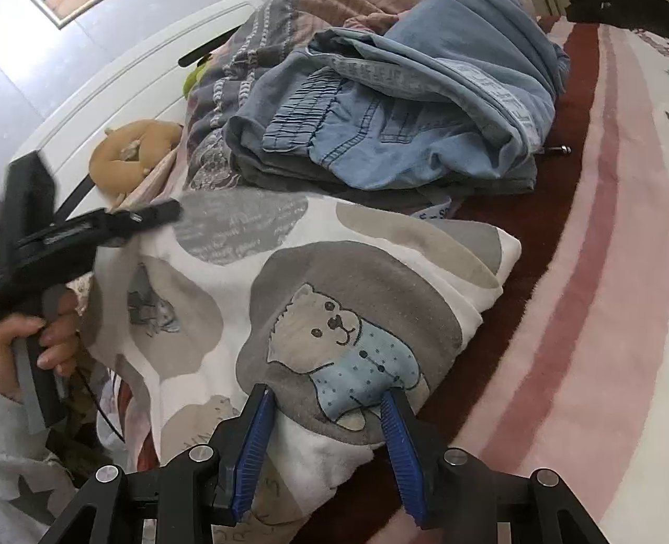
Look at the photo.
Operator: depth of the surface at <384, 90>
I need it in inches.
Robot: 10 in
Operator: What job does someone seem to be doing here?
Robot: Folding or sorting laundry
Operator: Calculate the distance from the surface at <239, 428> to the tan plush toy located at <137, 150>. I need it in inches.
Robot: 48 in
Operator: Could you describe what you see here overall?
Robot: A black gripper with blue pads is at a piece of white cloth printed with bears and grey and tan patches, while a hand on the left holds another black device. Folded blue denim and other fabrics are piled behind it on a striped blanket in pink, dark red and cream. A tan plush item rests near white panelling in the background.
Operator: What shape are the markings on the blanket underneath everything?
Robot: They are long stripes.
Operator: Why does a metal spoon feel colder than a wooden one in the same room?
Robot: Metal conducts heat away from your skin faster than wood does.
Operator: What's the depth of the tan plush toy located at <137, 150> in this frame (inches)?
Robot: 38 in
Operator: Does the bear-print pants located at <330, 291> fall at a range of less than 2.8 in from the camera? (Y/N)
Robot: N
